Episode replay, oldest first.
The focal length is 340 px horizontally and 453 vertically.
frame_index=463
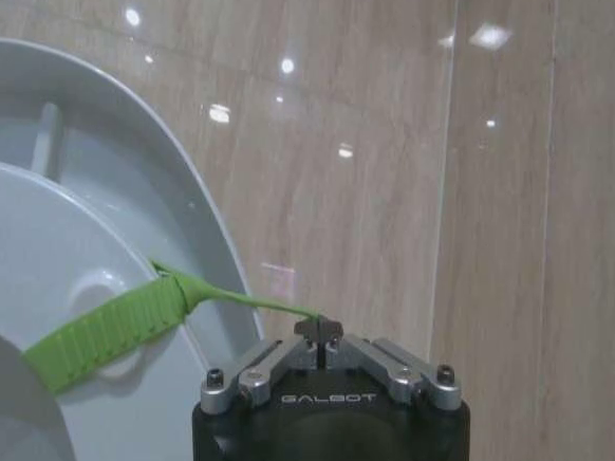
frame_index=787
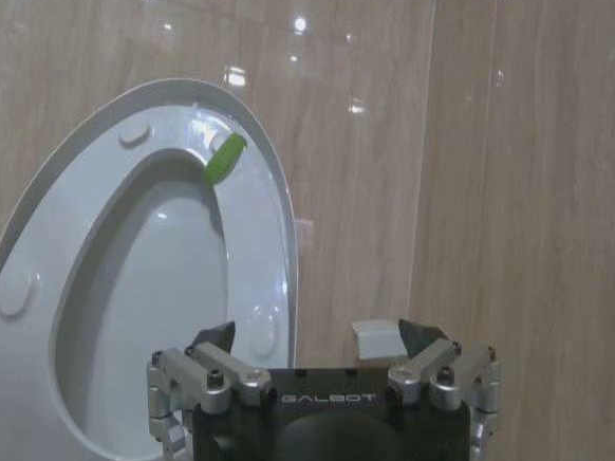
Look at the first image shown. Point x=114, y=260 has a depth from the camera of 17.8 cm.
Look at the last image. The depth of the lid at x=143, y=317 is 48.1 cm.
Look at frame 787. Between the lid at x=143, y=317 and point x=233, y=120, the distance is 25.3 cm.
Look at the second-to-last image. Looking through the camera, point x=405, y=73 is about 74.1 cm away.
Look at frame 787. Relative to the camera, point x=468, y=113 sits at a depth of 63.5 cm.
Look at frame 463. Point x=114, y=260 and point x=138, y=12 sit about 64.6 cm from each other.
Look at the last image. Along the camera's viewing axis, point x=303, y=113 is 79.7 cm out.
